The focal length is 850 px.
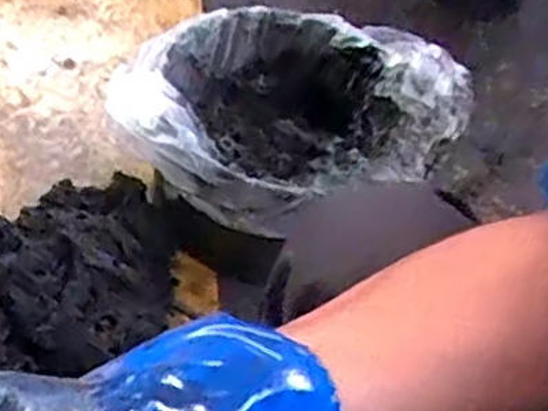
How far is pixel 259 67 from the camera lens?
1.11 m

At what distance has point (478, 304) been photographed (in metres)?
0.37

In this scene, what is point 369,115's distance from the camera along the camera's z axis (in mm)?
1046

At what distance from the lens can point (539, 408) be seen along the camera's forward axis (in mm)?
384

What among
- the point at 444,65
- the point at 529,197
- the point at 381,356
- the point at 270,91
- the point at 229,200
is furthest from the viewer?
the point at 529,197

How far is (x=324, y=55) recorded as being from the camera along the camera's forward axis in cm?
106.5

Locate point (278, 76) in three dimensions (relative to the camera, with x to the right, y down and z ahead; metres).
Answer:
(0.006, -0.169, 1.107)

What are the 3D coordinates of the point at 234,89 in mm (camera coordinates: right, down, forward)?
(-52, -154, 1124)

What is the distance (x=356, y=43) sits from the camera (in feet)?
3.47

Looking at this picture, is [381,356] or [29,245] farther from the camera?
[29,245]

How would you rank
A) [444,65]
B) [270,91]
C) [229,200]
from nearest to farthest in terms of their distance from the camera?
1. [229,200]
2. [444,65]
3. [270,91]

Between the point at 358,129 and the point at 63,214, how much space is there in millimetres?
378

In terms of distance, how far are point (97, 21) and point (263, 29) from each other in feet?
1.11

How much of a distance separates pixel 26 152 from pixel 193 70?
0.25 m

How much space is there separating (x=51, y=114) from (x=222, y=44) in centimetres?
26.5

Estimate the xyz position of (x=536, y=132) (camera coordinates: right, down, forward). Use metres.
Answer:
(0.386, -0.108, 1.271)

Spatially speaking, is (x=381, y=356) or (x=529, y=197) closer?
(x=381, y=356)

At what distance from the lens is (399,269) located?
0.40 metres

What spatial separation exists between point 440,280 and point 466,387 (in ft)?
0.15

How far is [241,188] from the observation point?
875mm

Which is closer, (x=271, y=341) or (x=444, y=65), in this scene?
(x=271, y=341)

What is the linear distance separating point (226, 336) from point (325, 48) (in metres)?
0.74

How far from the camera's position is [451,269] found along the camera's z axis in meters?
0.38
